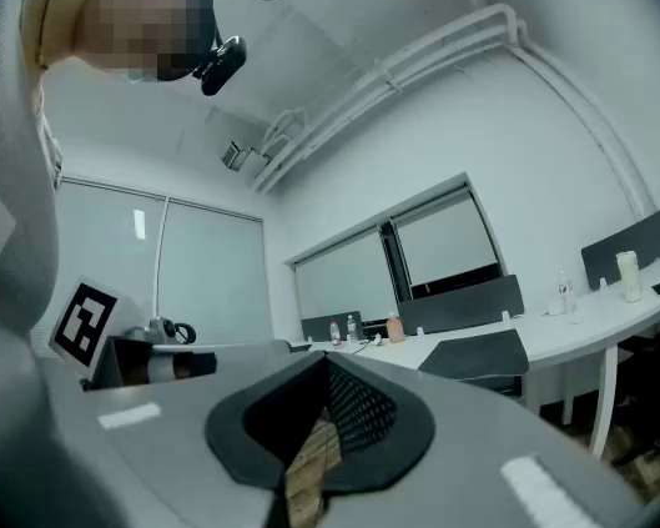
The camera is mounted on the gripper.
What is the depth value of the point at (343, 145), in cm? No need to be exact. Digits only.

185

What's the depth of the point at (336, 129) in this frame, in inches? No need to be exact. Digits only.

64

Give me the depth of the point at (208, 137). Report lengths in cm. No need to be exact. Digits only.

196

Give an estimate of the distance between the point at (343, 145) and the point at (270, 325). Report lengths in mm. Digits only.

2138

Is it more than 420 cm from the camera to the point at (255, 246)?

Nope

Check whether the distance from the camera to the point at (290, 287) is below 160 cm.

Nope

